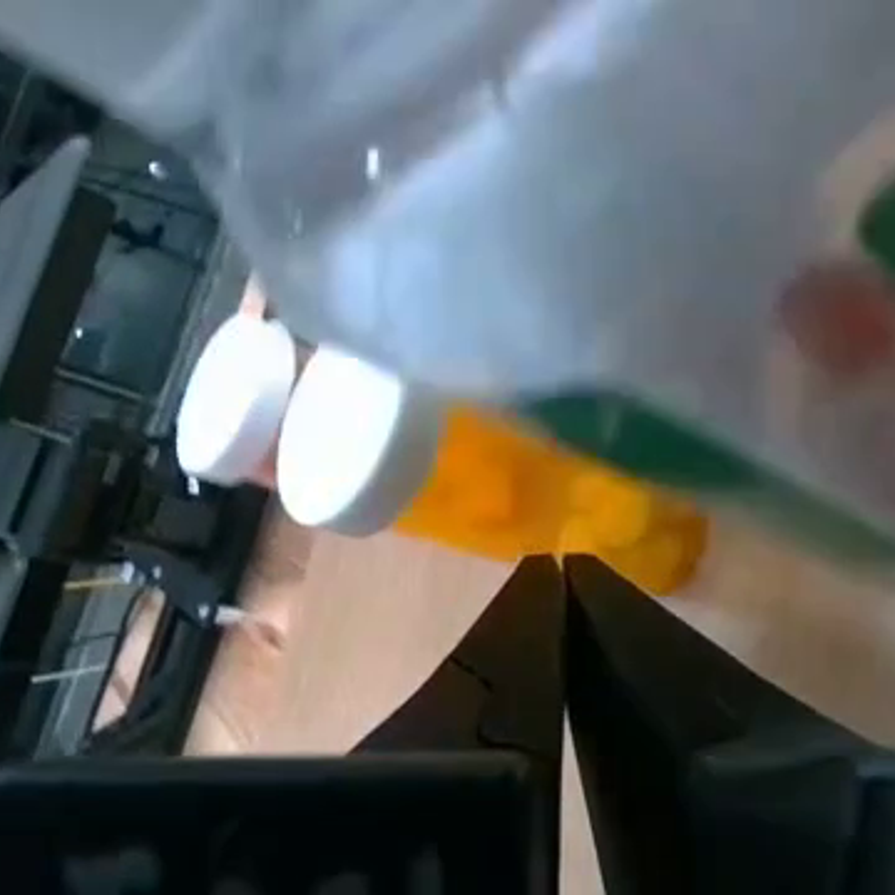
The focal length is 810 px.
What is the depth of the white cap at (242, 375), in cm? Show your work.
Physical size ≈ 2.7 cm
Endpoints: (211, 480), (260, 318)
Apparent size = sqrt((260 - 211)^2 + (480 - 318)^2) = 169 px
Distance = focal length * physical size / apparent size = 810 * 2.7 / 169 = 12.9 cm
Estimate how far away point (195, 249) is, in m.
3.424
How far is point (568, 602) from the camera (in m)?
0.091
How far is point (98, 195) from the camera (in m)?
0.846
